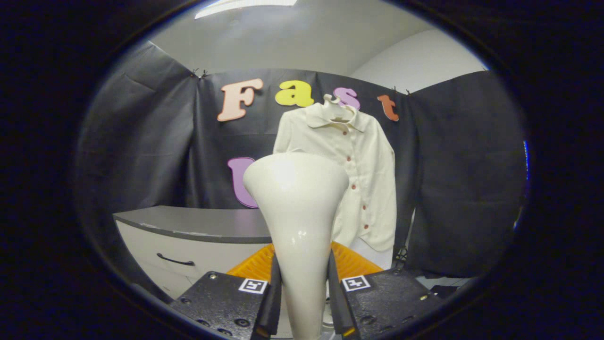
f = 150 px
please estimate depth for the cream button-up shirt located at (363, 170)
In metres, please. roughly 0.469 metres
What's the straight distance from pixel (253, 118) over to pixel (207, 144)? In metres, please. roughly 0.286 metres
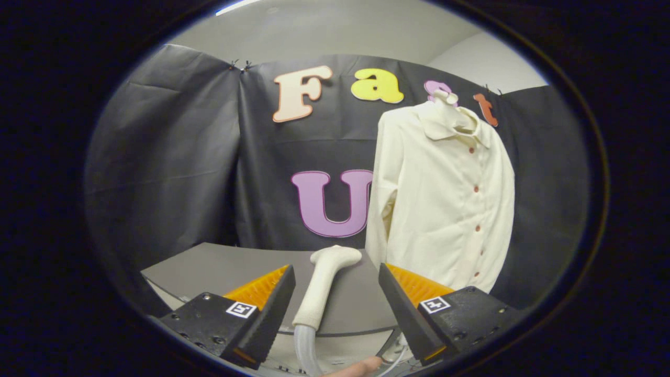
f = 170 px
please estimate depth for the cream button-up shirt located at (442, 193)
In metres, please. roughly 0.288 metres
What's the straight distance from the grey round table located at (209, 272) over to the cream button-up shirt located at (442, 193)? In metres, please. roughly 0.523 metres
